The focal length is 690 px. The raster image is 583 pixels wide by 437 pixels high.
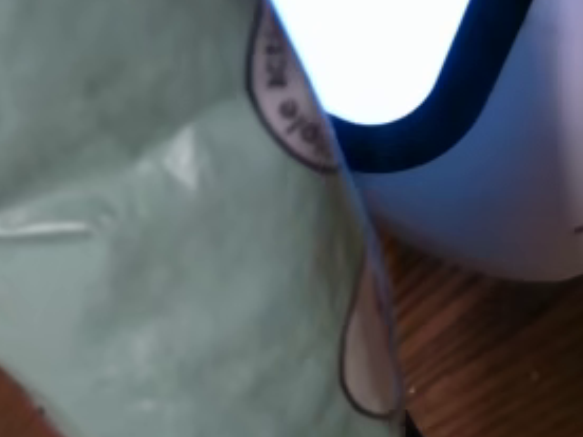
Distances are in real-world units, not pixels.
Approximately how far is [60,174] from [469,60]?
0.046 meters

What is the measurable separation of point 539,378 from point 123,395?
11.6 cm

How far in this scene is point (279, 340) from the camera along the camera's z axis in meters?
0.066

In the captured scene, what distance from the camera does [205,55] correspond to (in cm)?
5.9

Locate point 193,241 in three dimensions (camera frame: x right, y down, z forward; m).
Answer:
(-0.009, 0.002, 0.061)

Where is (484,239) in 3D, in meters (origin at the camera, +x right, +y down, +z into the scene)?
(0.026, 0.003, 0.092)

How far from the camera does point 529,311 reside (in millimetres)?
152

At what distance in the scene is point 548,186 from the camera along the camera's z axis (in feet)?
0.276

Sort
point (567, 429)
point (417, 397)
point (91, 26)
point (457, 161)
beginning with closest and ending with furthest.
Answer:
point (91, 26) < point (457, 161) < point (567, 429) < point (417, 397)

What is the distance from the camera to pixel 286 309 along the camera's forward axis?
6.5 cm

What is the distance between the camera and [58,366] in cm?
6.4

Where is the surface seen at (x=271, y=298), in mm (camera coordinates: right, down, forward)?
(-2, 7, 65)

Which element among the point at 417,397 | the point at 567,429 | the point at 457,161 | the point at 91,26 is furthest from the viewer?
the point at 417,397

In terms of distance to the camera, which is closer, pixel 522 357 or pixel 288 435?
pixel 288 435

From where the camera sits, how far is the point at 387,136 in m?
0.088

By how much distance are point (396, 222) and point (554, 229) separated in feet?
0.068

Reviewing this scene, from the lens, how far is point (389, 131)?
0.286 ft

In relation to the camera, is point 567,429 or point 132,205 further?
point 567,429

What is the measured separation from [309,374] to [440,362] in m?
0.112

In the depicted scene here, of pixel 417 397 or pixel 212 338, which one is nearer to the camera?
pixel 212 338

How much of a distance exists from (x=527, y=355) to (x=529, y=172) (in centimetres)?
8.4

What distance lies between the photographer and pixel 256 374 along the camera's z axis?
66 mm
